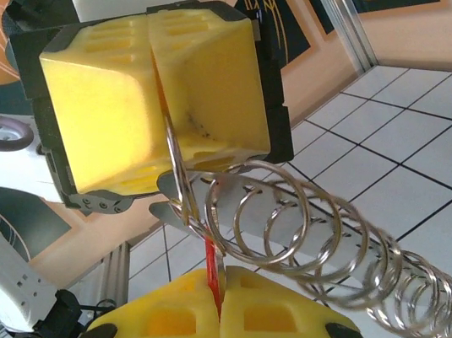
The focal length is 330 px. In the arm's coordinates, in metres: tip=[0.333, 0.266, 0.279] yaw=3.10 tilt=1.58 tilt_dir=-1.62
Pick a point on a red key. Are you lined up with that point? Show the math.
Red key: pixel (213, 271)
Where the gripper would land if lowered straight down: (220, 288)
Error right in the image ≈ 0.006 m (measured in the arm's xy plane; from this camera angle, the point appears left of the landing spot)
Error up in the image ≈ -0.007 m (measured in the arm's xy plane; from this camera angle, the point appears above the landing spot)
Image right, in the arm's axes = (cos(yaw), sin(yaw)) = (cos(3.10), sin(3.10)) = (-0.999, 0.042)
Image up, in the arm's axes = (-sin(yaw), cos(yaw)) = (-0.042, -0.999)
Move = error right · image right + error up · image up = 0.006 · (-0.999, 0.042) + (-0.007) · (-0.042, -0.999) = (-0.006, 0.007) m
Target = tip + move = (0.333, 0.266) + (-0.006, 0.007) = (0.327, 0.273) m
Distance to move = √((-0.006)² + 0.007²) = 0.009 m
Lined up (within 0.02 m)? 0.009 < 0.02, so yes
